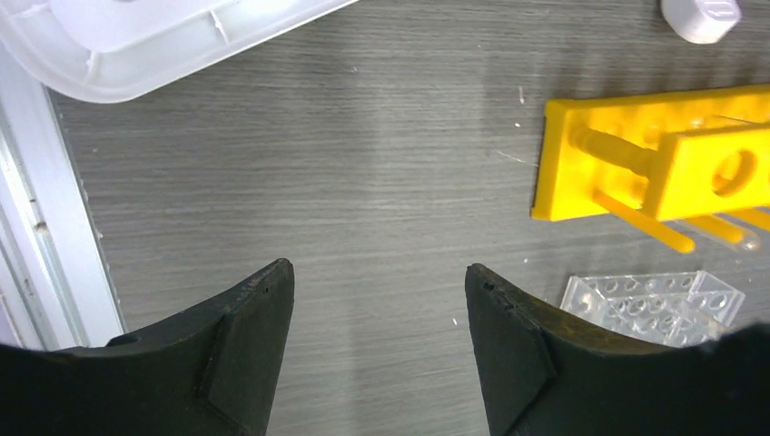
1. gripper has to go right for the white lid at pixel (x=105, y=49)?
A: Yes
B: No
B: No
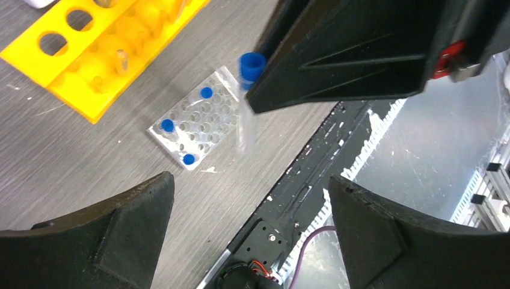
2. gripper has to go right for the yellow tube rack at pixel (x=149, y=23)?
A: No
B: Yes
A: No
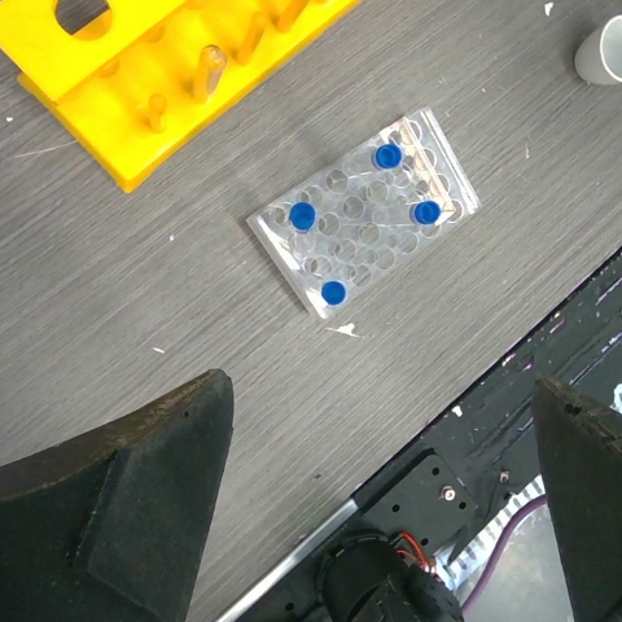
3. gripper has to go right for the yellow tube rack at pixel (x=136, y=78)?
A: No
B: Yes
A: No
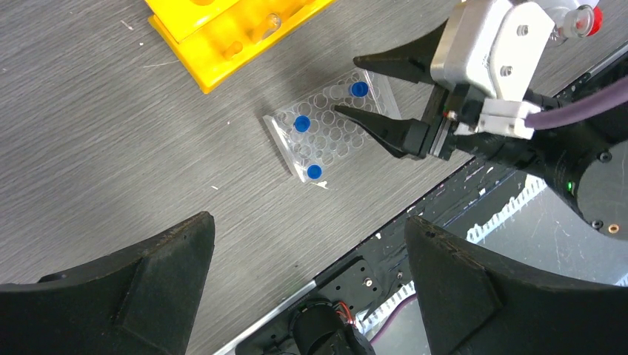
4. gripper has to go right for the yellow tube rack at pixel (x=218, y=32)?
A: No
B: Yes
A: No
